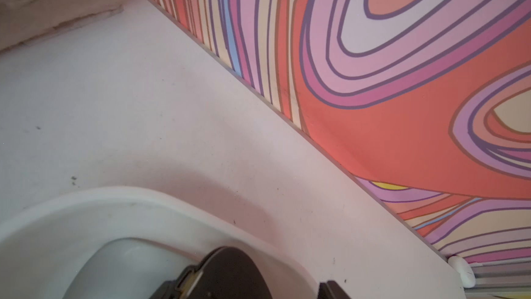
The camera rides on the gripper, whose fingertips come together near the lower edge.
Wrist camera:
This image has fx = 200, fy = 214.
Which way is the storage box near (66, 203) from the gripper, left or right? left
